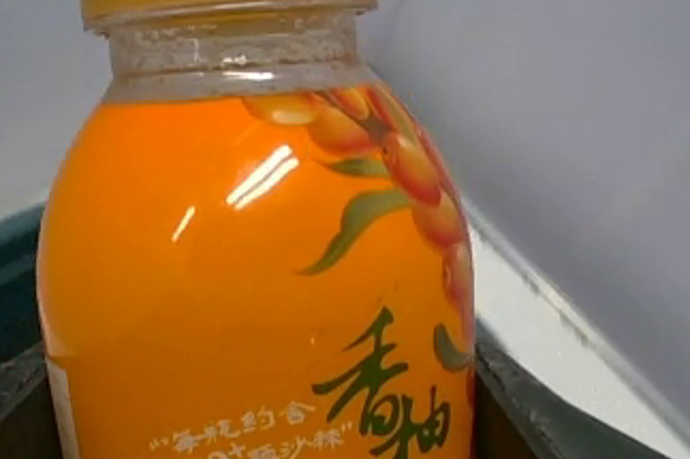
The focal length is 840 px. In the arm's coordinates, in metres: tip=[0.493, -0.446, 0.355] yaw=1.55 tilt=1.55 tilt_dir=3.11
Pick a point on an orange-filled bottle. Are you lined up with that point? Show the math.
Orange-filled bottle: pixel (259, 302)
Going straight down, the gripper lands at: (276, 352)
Gap right in the picture: about -0.013 m
Gap up in the picture: about -0.023 m (measured parallel to the ground, though from here the point appears above the landing spot)
Picture right, in the arm's axes = (cos(yaw), sin(yaw)) = (cos(1.55), sin(1.55)) = (0.021, 1.000)
Picture up, in the arm's axes = (-sin(yaw), cos(yaw)) = (-1.000, 0.021)
Move = gap right * picture right + gap up * picture up = -0.013 * (0.021, 1.000) + (-0.023) * (-1.000, 0.021) = (0.023, -0.013) m
New position = tip + move = (0.493, -0.446) + (0.023, -0.013) = (0.516, -0.459) m
Distance to move = sqrt(0.023^2 + (-0.013)^2) = 0.026 m
Lined up (within 0.02 m)? 0.026 >= 0.02, so no
